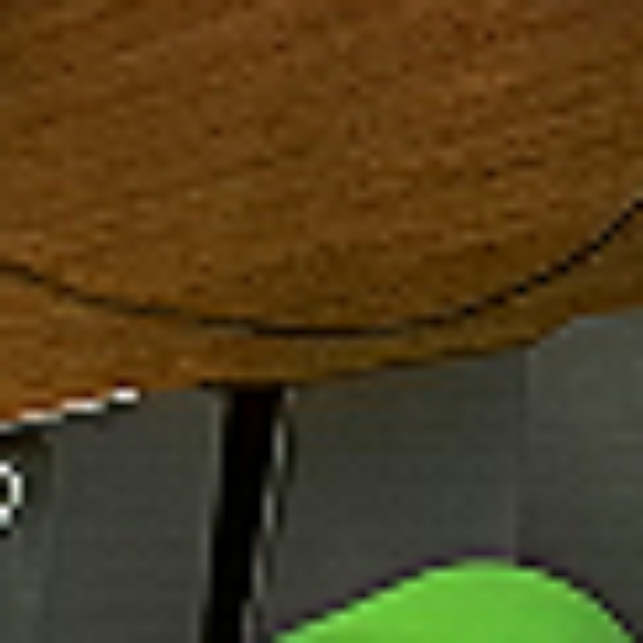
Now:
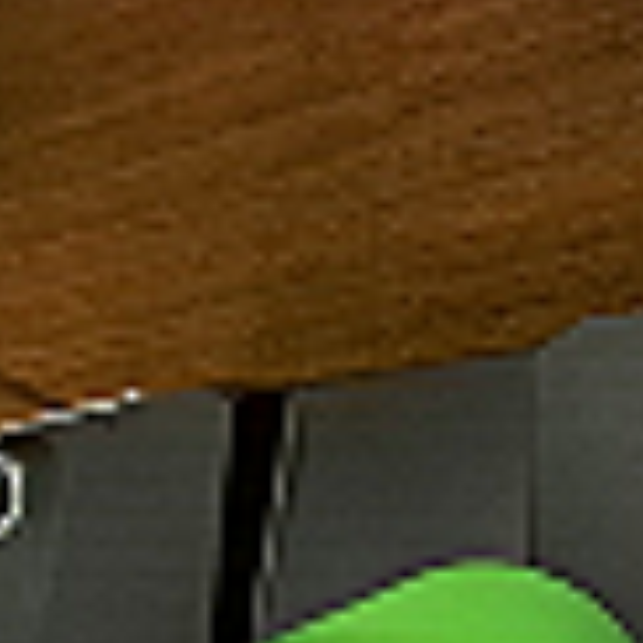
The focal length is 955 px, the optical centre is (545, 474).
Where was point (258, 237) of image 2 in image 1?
[255, 114]
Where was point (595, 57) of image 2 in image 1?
out of view
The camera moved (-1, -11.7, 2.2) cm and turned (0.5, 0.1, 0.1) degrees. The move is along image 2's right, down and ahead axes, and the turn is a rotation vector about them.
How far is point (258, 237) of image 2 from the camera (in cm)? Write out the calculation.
Match in image 1: (255, 114)
Lens distortion: small
Without the rotation = (255, 114) rotated by (-0.5, -0.1, -0.1) degrees = (254, 124)
Disparity in y = 124 - 237 = -113 px
Pixels from centre = 124 - 474 = -350 px
Depth = (focal length · move down - pixels from centre · move ahead) / disparity = (955 · (-11.7) - (-350) · 2.2) / (-113) = (-11173.5 - (-770)) / (-113) = -10403.5 / (-113) = 92.1 cm
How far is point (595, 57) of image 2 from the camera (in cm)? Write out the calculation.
Match in image 1: out of view, so can't triangulate
Depth ≈ 83.0 cm
